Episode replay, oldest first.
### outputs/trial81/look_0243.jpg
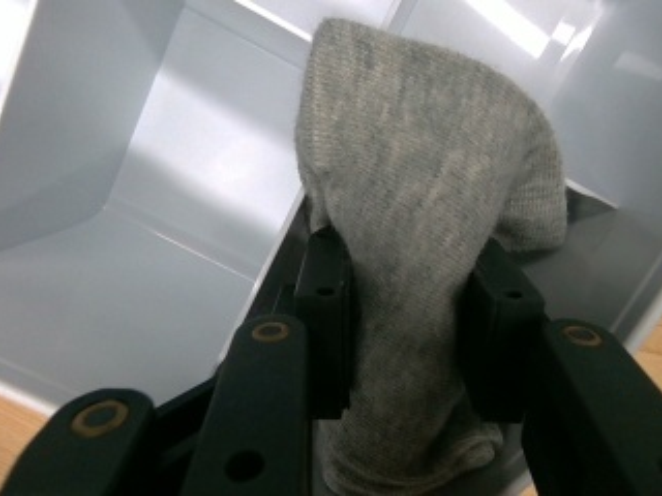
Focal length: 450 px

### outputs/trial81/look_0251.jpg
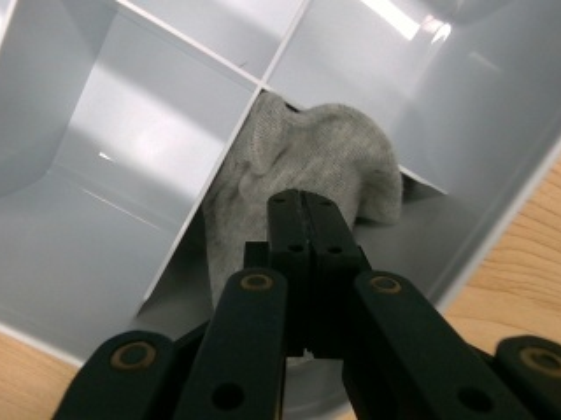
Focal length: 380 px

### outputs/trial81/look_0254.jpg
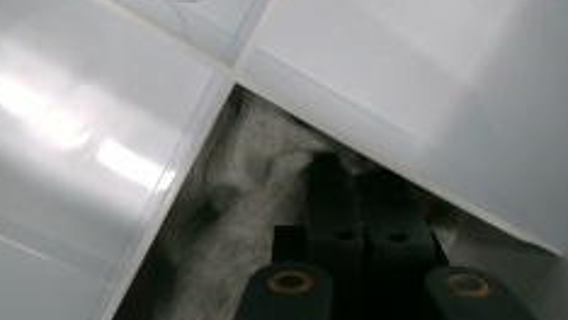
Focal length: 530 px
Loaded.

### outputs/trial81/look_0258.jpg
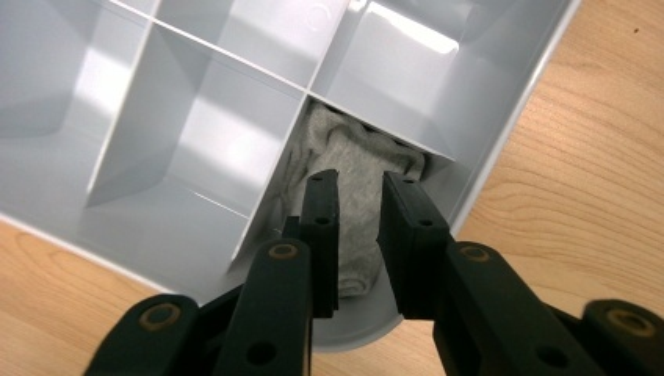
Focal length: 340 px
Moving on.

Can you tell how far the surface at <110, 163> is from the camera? 13.3 cm.
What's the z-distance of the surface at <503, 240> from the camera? Estimated at 18.1 cm.
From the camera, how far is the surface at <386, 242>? That's 9.3 cm.
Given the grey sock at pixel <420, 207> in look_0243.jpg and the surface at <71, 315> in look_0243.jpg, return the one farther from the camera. Farther: the surface at <71, 315> in look_0243.jpg
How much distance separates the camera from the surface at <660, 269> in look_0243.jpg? 7.1 cm or so.
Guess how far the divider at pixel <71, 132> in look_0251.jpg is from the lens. The camera is 14.7 cm from the divider at pixel <71, 132> in look_0251.jpg.
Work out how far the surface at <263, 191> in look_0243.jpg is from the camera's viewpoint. Estimated at 14.7 cm.
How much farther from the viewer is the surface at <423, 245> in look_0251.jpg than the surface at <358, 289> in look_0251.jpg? Approximately 3.7 cm.
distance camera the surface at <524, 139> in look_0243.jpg Close to 8.2 cm.
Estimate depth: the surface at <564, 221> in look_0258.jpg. About 17.9 cm.
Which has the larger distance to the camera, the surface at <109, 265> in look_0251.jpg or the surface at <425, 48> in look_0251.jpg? Probably the surface at <425, 48> in look_0251.jpg.
